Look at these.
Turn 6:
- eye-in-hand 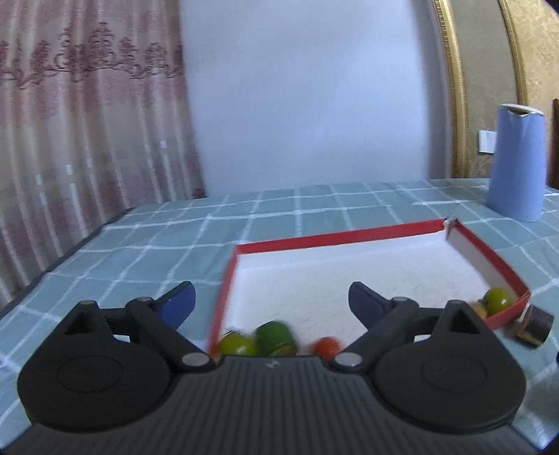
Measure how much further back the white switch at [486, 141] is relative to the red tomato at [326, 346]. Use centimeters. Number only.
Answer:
55.0
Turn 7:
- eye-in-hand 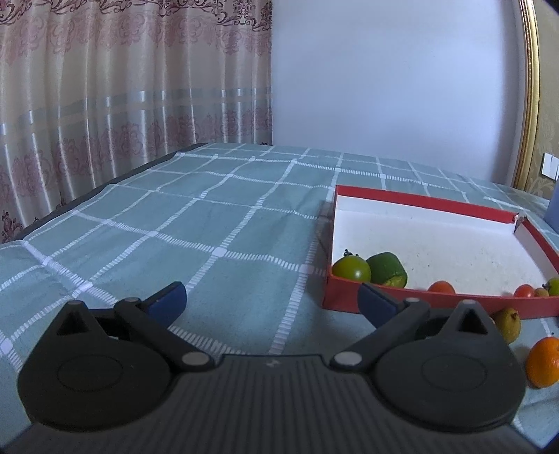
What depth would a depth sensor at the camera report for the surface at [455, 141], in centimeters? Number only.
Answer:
86.2
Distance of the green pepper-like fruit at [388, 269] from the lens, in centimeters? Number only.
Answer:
18.7
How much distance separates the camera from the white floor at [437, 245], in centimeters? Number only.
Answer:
26.0
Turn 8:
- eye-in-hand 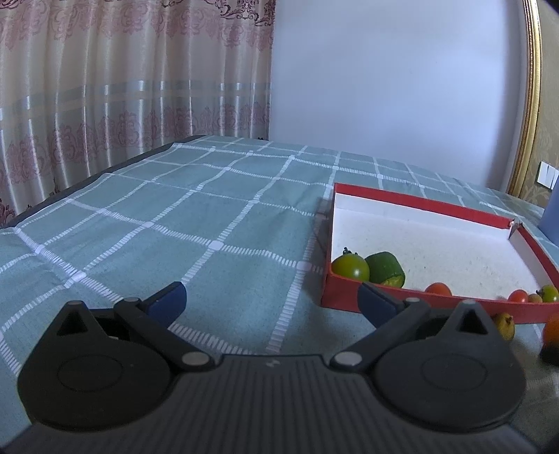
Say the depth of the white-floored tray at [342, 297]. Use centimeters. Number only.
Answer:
17.8
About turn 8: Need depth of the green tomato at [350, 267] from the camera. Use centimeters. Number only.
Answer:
18.3
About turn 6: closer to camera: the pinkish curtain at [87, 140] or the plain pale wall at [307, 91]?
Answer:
pinkish curtain
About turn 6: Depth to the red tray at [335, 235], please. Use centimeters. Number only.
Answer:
33.7
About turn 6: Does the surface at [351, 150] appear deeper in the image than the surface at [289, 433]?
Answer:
Yes
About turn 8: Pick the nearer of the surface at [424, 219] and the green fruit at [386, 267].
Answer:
green fruit at [386, 267]
